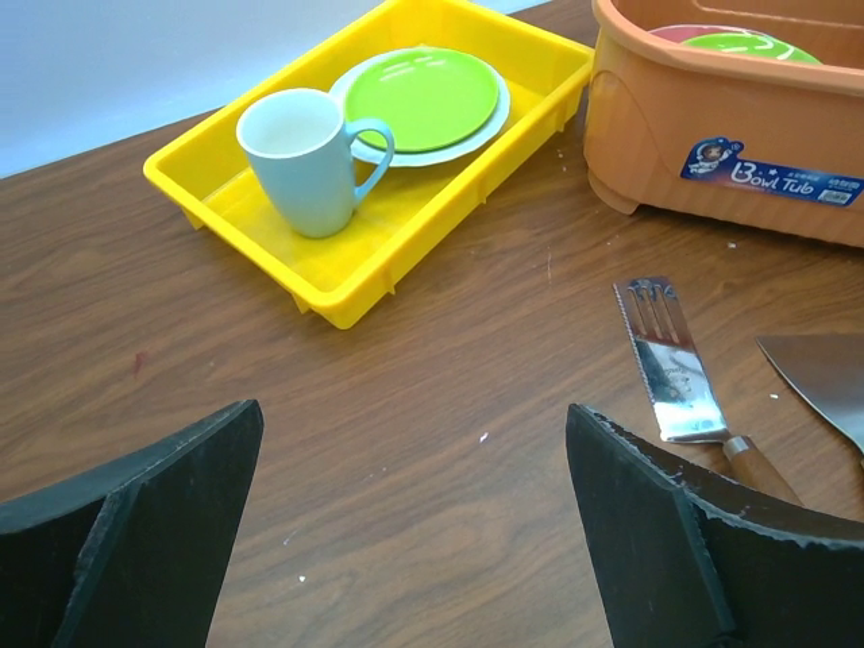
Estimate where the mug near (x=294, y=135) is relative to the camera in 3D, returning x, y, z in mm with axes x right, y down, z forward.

(-118, -156, 424)

